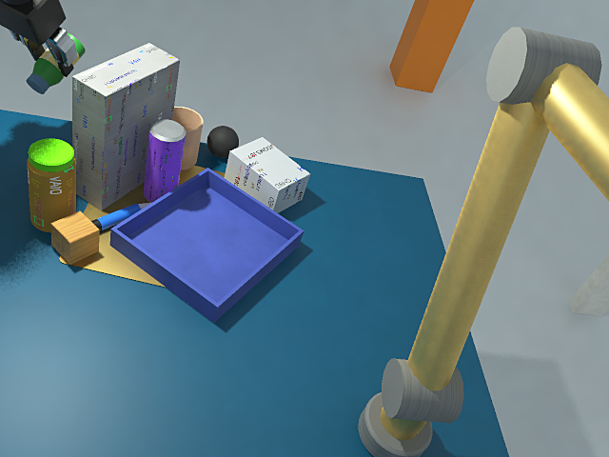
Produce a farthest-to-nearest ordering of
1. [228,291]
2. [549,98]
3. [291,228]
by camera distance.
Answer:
[291,228] > [228,291] > [549,98]

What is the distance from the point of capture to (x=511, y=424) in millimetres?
1881

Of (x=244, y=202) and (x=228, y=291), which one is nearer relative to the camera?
(x=228, y=291)

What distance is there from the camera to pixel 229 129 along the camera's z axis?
3.572 feet

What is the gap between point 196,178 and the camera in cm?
100.4

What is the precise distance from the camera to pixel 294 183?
102.0 cm

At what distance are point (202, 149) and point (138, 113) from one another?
23.3 cm

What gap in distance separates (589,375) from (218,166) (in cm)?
161.5

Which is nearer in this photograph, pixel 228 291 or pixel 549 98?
pixel 549 98

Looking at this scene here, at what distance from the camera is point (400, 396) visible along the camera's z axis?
2.277ft

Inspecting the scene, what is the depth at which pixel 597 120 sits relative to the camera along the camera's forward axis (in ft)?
1.662

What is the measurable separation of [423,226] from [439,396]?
0.470 meters

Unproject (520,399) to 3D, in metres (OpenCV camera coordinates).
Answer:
(0.676, 0.534, 1.958)

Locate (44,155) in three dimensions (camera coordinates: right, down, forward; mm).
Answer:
(-344, -96, 813)

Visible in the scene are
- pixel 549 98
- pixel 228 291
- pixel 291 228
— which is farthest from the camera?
pixel 291 228

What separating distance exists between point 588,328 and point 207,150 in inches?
68.39

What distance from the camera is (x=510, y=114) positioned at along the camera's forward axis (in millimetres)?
575

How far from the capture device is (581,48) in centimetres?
55.2

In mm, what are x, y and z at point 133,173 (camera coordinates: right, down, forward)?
(-269, -86, 971)

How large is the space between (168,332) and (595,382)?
1.750m

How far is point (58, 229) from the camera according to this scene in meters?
0.838

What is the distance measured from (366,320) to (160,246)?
327mm
